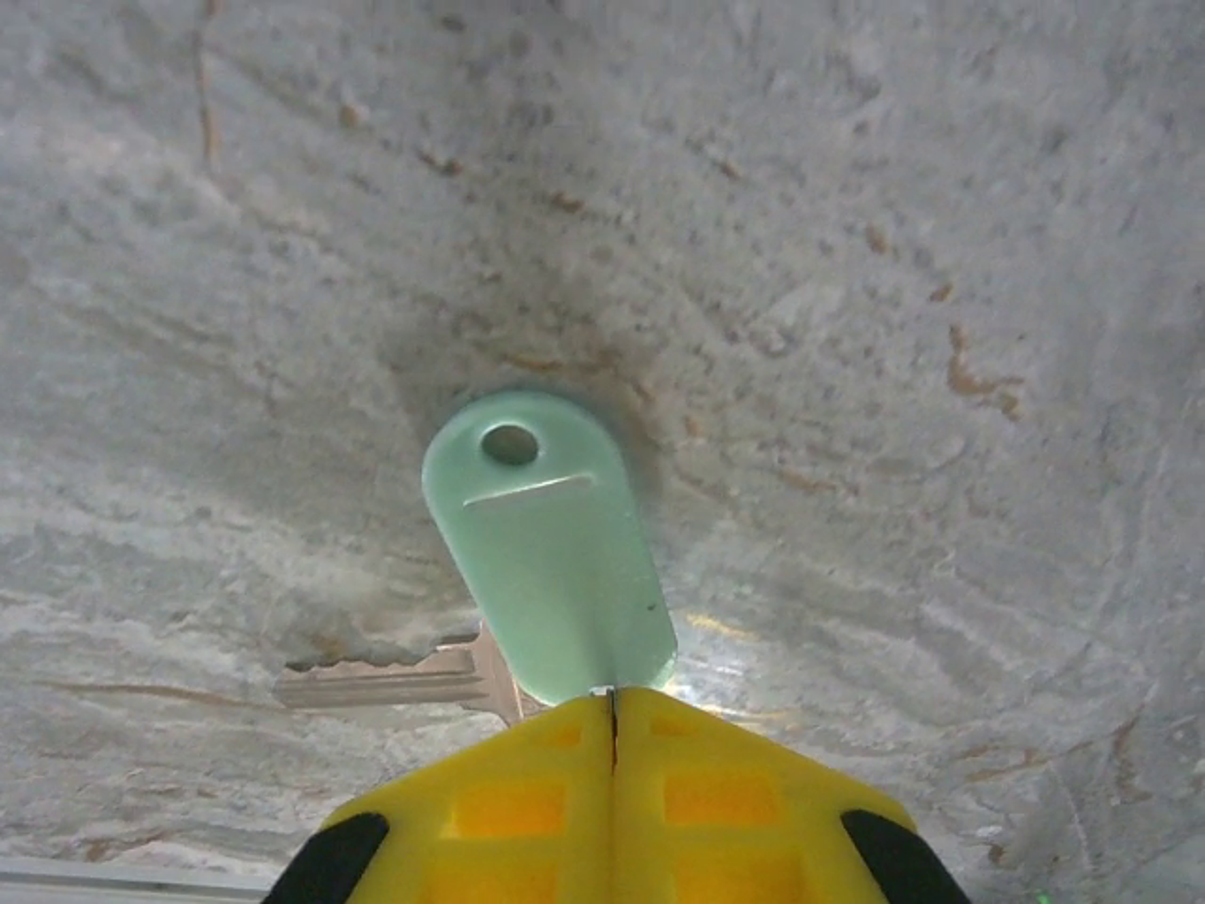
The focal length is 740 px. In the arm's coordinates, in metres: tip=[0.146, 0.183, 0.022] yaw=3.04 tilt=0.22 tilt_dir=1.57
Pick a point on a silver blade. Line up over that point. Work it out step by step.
Silver blade: at (386, 675)
Where the gripper would land: (611, 677)
Gap right in the image ≈ -0.033 m
Gap up in the image ≈ -0.005 m
Image right, in the arm's axes = (cos(yaw), sin(yaw)) = (cos(3.04), sin(3.04)) = (-0.995, 0.101)
Image up, in the arm's axes = (-sin(yaw), cos(yaw)) = (-0.101, -0.995)
Move = gap right × image right + gap up × image up = -0.033 × (-0.995, 0.101) + (-0.005) × (-0.101, -0.995) = (0.033, 0.002) m
Goal = tip + move = (0.146, 0.183) + (0.033, 0.002) = (0.179, 0.185) m
Length of the move = √(0.033² + 0.002²) = 0.033 m
Lined up before moving (within 0.02 m)? 0.033 ≥ 0.02, so no
